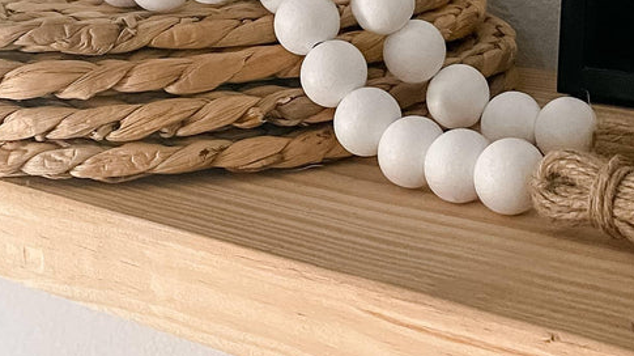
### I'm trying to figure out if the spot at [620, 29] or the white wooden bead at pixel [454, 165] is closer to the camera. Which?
white wooden bead at pixel [454, 165]

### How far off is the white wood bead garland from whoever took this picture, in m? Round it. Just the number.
0.59

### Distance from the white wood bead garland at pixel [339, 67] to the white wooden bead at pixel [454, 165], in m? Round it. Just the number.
0.06

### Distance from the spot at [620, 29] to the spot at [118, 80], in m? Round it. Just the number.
0.20

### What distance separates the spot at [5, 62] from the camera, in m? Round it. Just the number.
0.58

